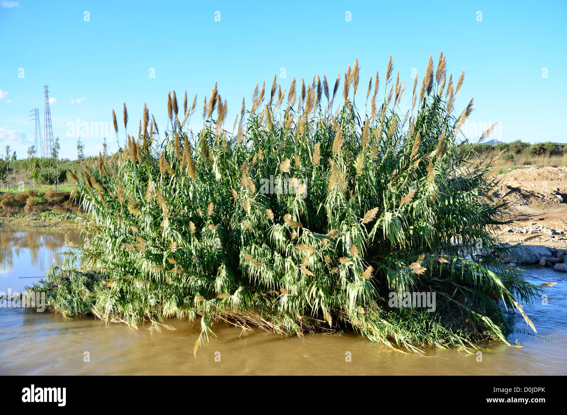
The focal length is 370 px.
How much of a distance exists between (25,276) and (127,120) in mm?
5416

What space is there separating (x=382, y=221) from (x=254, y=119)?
2574 mm

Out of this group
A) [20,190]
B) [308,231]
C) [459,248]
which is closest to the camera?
[308,231]

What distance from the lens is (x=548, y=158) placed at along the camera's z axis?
30.5 metres

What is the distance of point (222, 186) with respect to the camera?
5465 millimetres

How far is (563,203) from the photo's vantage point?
18.2 metres

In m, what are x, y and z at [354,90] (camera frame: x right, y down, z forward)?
(1.06, -1.75, 5.52)

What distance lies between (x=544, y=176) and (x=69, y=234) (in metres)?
25.0

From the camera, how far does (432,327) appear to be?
4.88 metres

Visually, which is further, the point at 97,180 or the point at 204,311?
the point at 97,180

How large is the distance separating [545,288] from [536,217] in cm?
996

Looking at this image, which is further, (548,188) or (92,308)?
(548,188)

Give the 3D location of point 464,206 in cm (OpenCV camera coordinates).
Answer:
(250, -2, 512)

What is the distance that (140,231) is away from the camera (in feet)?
17.5

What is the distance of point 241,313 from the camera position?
17.6 feet

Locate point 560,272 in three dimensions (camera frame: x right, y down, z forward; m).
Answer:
(6.63, 1.57, 8.88)

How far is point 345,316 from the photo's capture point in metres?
5.29

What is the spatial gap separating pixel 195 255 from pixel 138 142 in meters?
2.03

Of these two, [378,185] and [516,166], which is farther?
[516,166]

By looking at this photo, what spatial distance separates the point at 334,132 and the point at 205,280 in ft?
9.46

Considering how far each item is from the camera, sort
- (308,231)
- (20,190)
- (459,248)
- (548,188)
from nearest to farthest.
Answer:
(308,231) < (459,248) < (548,188) < (20,190)

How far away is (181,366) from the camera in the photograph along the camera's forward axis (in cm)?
444

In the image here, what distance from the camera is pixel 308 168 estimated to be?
5.24m
